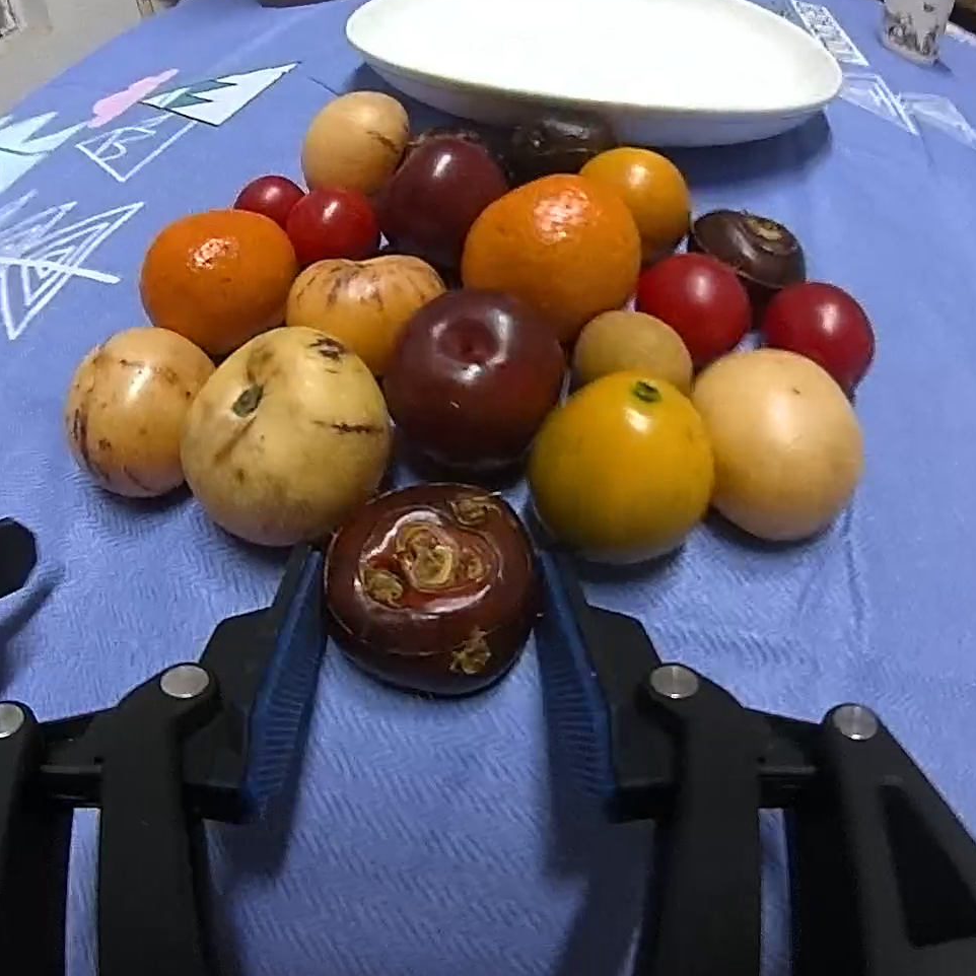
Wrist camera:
compared to the dark brown-red fruit seen at (427,573), the white plate seen at (676,60) is more to the right in this shot.
Toward the white plate seen at (676,60), the dark brown-red fruit seen at (427,573) must move in the image in this vertical direction: up.
Pushing the white plate seen at (676,60) to the dark brown-red fruit seen at (427,573) moves it, in depth from the camera, closer
